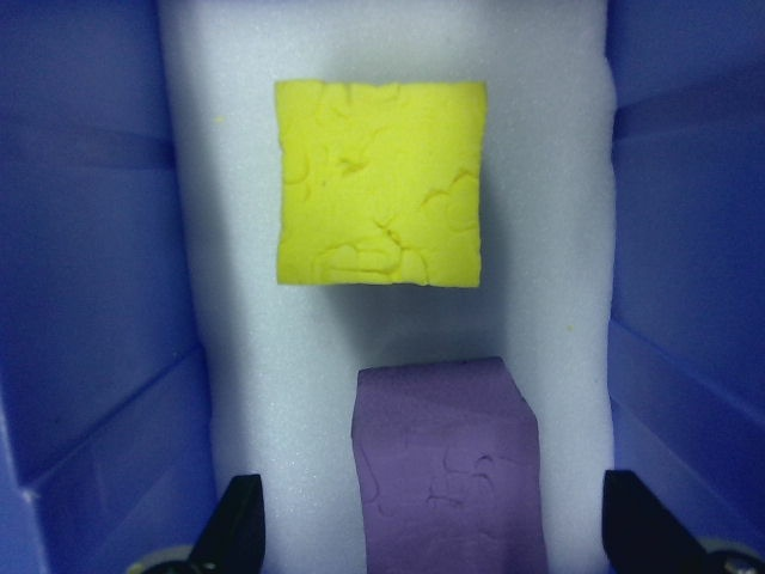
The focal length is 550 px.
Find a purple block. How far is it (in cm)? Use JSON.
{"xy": [445, 431], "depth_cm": 17.2}
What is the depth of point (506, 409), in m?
0.177
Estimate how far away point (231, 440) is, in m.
0.235
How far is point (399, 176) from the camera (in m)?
0.155
